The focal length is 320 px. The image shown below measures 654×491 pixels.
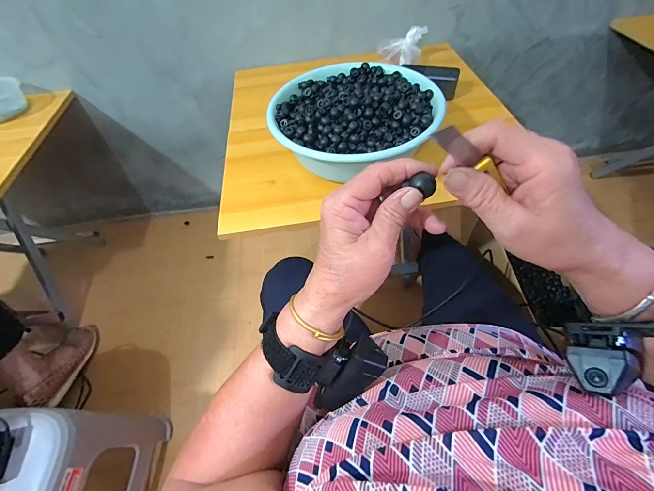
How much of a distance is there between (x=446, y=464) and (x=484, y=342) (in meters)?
0.174

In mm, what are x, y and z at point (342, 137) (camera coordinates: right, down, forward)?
(25, -172, 502)

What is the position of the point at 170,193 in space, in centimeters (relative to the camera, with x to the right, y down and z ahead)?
(-56.2, -18.5, 113.0)

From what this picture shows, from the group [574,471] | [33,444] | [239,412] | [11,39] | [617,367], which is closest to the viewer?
[574,471]

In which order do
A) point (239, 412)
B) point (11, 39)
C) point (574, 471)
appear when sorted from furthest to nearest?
point (11, 39) → point (239, 412) → point (574, 471)

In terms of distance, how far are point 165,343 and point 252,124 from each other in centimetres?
67.0

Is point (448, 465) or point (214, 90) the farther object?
point (214, 90)

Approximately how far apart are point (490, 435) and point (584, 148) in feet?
4.388

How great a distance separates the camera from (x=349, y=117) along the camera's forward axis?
50.7cm

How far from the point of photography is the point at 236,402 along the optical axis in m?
0.240

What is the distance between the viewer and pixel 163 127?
3.046 feet

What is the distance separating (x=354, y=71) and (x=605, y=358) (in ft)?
1.877

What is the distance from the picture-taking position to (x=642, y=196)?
1004mm

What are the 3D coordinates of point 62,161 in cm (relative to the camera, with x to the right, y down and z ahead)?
(-88.9, -28.2, 105.9)

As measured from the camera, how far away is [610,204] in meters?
1.068

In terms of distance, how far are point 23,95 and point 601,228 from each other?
3.771ft

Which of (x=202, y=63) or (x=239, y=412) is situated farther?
(x=202, y=63)

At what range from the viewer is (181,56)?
0.800 m

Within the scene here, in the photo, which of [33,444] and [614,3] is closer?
[33,444]

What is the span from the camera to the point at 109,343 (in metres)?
0.907

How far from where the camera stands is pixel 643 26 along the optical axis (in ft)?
2.187

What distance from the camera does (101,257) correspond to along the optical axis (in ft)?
3.516

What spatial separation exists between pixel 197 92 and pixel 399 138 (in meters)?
0.673
